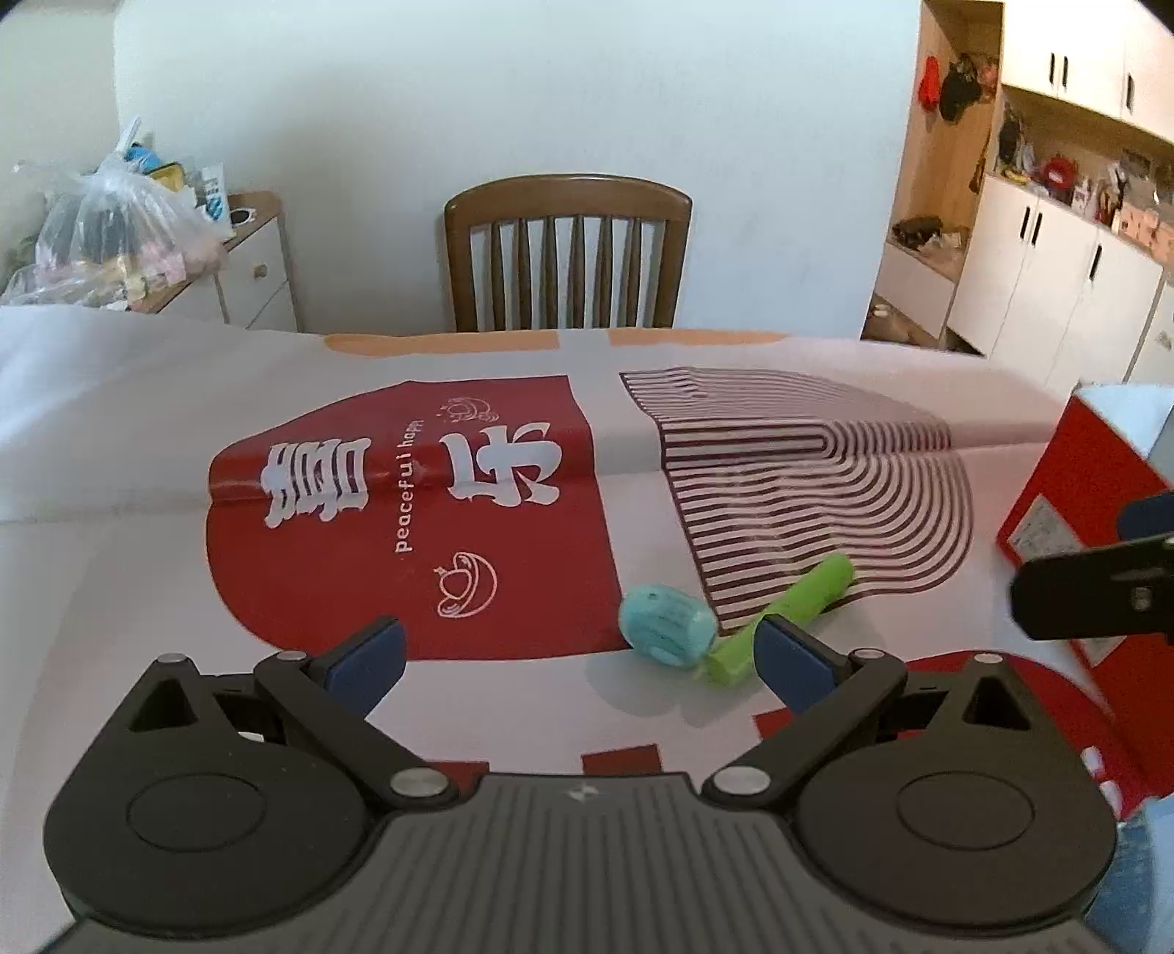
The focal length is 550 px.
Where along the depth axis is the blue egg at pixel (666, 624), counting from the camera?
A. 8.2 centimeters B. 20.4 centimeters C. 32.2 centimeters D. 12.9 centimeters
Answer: B.
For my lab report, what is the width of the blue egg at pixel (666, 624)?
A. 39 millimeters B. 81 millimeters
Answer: A.
